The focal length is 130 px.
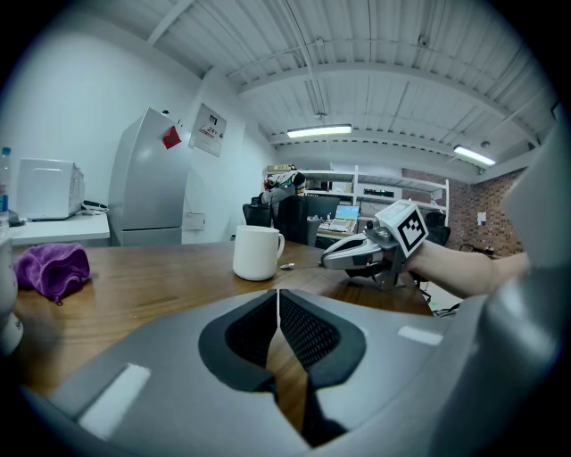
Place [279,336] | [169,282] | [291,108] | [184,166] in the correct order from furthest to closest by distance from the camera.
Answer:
[291,108], [184,166], [169,282], [279,336]

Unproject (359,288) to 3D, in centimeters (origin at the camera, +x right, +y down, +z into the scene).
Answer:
(15.2, 12.4, 24.0)

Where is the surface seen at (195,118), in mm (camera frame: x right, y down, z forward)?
(-1006, -1239, 1102)

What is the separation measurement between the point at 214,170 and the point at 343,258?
188.6 centimetres

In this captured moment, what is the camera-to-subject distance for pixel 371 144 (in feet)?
7.738

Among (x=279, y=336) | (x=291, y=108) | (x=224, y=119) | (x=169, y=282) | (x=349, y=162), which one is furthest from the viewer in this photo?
(x=349, y=162)

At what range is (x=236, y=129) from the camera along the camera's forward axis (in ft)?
5.817

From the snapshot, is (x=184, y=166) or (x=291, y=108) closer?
(x=184, y=166)

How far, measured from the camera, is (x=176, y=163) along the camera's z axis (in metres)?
0.789

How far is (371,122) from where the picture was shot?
1.895m

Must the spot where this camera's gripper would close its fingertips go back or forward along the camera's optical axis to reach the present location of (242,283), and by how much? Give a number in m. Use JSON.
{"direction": "forward", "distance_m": 0.117}

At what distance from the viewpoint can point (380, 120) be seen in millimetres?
1754

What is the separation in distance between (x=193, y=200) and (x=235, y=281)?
1554 mm

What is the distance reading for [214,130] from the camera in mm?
1408

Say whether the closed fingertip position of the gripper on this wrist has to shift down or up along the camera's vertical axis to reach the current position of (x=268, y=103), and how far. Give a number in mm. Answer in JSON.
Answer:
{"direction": "up", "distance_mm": 2254}

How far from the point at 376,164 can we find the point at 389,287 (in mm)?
3180

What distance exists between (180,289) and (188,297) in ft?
0.088

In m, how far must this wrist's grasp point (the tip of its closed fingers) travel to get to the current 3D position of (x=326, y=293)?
0.145

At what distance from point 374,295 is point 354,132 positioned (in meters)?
3.193

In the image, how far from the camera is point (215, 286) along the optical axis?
0.201 meters

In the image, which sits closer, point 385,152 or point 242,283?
point 242,283

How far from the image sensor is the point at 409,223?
167 mm

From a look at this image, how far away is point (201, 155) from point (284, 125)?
199.2cm

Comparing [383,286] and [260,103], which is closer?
[383,286]

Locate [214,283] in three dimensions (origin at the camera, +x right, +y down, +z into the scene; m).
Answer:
(-0.122, 0.097, 0.209)

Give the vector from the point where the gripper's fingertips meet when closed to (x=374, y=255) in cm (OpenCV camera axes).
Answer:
(13.6, -0.8, 8.2)

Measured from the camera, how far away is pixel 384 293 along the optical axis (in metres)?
0.218
